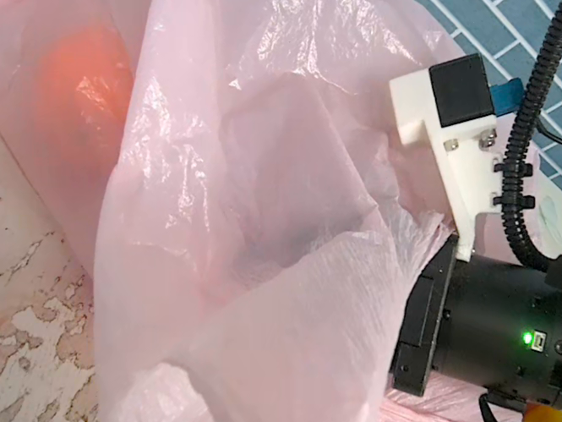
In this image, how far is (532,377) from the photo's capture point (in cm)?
22.9

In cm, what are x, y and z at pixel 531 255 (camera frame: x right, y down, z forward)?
(11.3, 2.0, 24.9)

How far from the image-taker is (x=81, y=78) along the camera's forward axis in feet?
0.879

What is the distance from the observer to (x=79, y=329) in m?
0.279

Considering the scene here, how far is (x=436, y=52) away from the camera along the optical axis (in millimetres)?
288

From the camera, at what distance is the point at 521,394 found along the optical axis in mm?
237

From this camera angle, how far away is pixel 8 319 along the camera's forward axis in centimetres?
26.1

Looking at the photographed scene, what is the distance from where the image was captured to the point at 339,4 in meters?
0.268

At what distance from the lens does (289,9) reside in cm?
25.9

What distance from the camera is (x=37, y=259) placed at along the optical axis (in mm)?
280
